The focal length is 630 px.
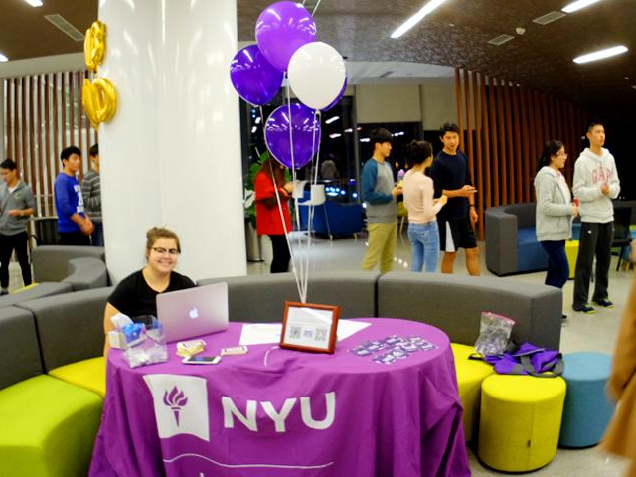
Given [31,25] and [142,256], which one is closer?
[142,256]

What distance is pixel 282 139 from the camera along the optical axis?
3.52m

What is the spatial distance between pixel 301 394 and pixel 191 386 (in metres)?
0.42

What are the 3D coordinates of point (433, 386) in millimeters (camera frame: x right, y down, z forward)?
(432, 551, 2349)

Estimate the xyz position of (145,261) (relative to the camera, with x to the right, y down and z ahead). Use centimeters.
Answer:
(-120, 16, 432)

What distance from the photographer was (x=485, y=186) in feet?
37.3

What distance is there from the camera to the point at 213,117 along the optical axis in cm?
405

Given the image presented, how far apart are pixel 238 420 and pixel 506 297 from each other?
164 cm

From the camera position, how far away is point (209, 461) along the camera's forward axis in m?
2.42

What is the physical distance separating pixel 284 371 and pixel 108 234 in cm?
250

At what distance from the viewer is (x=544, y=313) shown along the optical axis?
3.20 metres

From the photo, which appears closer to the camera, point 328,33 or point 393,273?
point 393,273

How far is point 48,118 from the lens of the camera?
10.4 m

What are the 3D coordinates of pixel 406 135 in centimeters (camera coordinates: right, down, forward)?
(189, -219, 1339)

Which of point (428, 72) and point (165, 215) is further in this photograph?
point (428, 72)

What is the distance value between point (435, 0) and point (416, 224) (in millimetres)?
3394

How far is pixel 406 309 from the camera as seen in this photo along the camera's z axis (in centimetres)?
361

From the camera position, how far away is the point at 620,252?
7.41 meters

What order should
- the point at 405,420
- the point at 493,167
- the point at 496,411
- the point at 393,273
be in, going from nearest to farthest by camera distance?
the point at 405,420, the point at 496,411, the point at 393,273, the point at 493,167

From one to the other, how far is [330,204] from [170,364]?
31.2 feet

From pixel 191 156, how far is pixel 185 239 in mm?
561

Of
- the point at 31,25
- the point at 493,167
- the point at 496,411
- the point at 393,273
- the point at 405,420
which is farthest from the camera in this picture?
the point at 493,167

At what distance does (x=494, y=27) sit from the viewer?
804 cm
